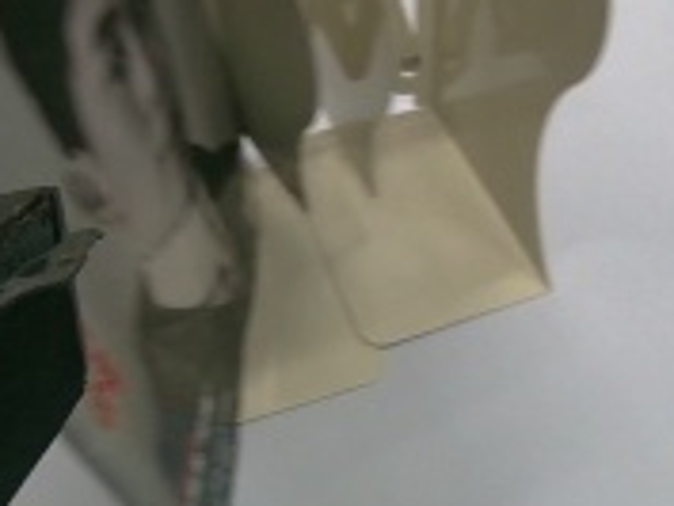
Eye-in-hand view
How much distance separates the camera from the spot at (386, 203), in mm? 391 mm
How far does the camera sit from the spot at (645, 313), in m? 0.339 m
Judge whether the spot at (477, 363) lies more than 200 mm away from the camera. yes
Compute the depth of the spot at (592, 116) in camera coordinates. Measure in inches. 16.7 in
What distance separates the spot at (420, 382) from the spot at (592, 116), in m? 0.189 m
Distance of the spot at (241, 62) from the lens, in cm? 34.0 cm
